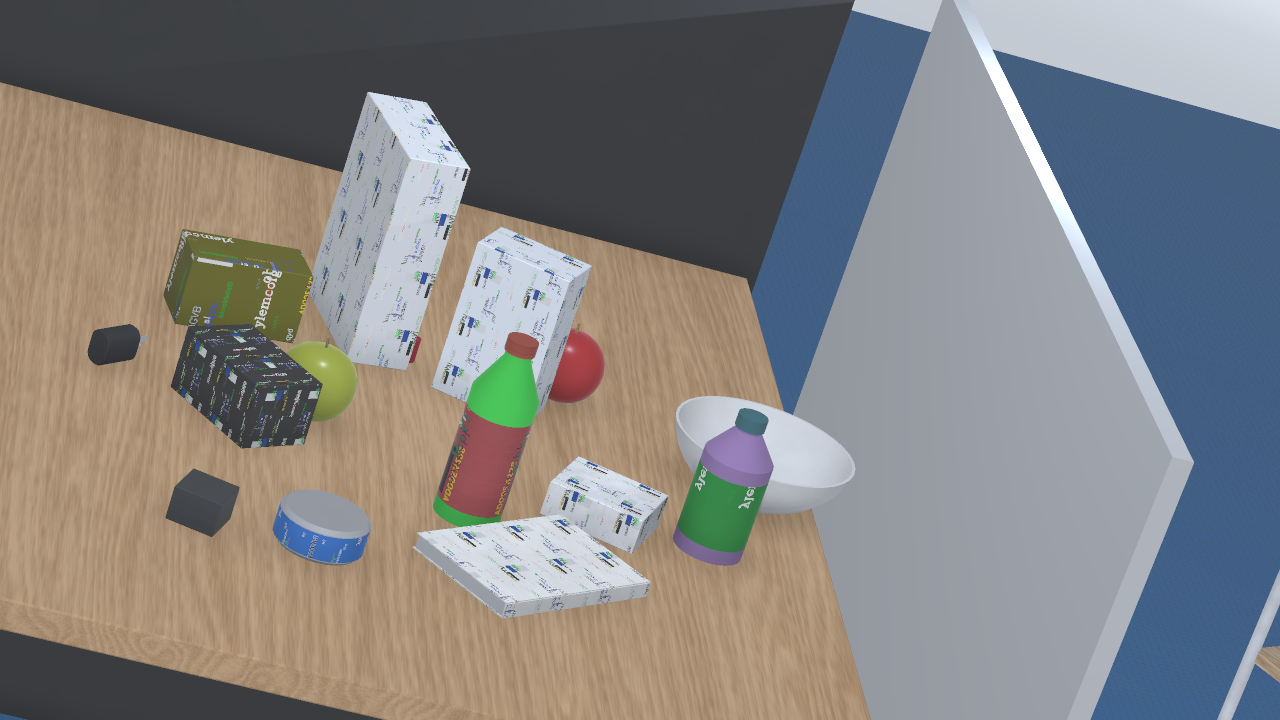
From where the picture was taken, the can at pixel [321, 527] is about 3.62 m away.
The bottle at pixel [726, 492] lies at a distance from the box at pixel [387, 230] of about 0.44 m.
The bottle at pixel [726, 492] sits 3.87 m from the camera.
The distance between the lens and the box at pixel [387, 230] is 4.01 m.
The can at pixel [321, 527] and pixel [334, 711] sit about 1.24 m from each other.
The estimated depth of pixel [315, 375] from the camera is 3.87 m.
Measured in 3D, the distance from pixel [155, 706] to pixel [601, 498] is 1.11 m.
